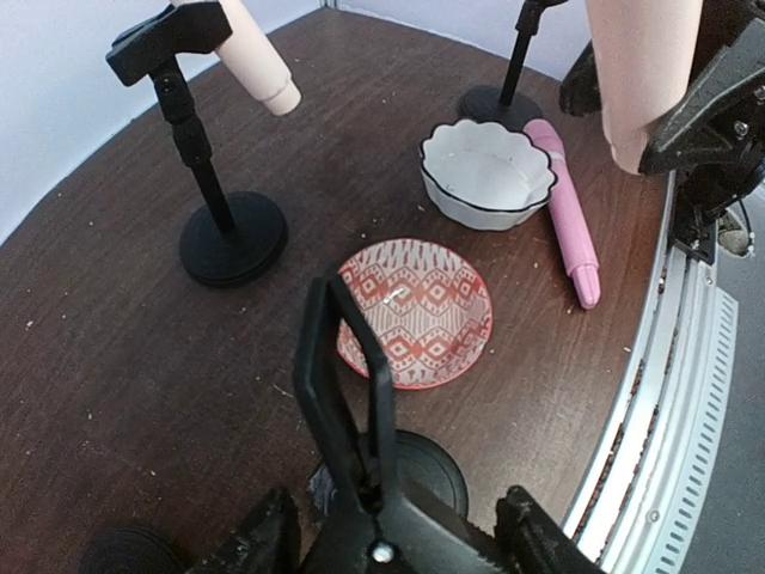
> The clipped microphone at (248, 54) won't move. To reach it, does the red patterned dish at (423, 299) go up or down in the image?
up
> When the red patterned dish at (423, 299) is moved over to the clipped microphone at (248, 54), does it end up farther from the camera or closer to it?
closer
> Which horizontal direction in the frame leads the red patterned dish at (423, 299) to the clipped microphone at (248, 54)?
left
